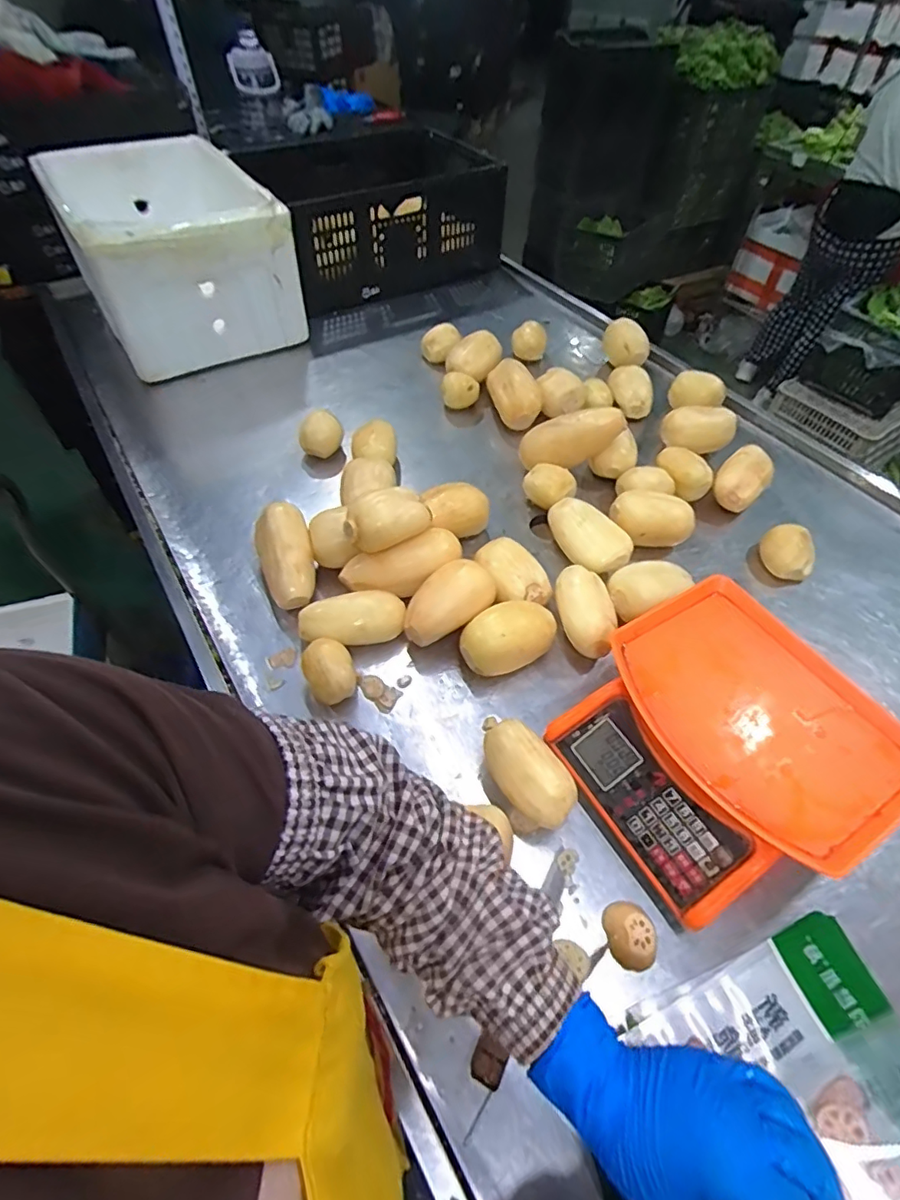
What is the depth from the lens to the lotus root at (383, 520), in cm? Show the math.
Edges: (349, 537), (421, 500)
True size across the line of sight ≈ 10.8 cm
Size in pixels = √((421 - 349)² + (537 - 500)²) = 81 px
Focal length ≈ 540 px
Distance from the camera = focal length · true size / size in pixels = 540 · 10.8 / 81 = 72.0 cm
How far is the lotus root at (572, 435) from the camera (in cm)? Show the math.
Edges: (520, 459), (626, 421)
True size across the line of sight ≈ 18.7 cm
Size in pixels = √((626 - 520)² + (459 - 421)²) = 113 px
Distance from the camera = focal length · true size / size in pixels = 540 · 18.7 / 113 = 89.4 cm
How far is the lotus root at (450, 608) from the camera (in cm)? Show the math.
Edges: (404, 633), (487, 570)
True size across the line of sight ≈ 13.7 cm
Size in pixels = √((487 - 404)² + (633 - 570)²) = 104 px
Distance from the camera = focal length · true size / size in pixels = 540 · 13.7 / 104 = 71.1 cm
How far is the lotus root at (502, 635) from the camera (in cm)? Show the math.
Edges: (459, 640), (555, 640)
True size across the line of sight ≈ 12.4 cm
Size in pixels = 555 - 459 = 96 px
Distance from the camera = focal length · true size / size in pixels = 540 · 12.4 / 96 = 69.8 cm
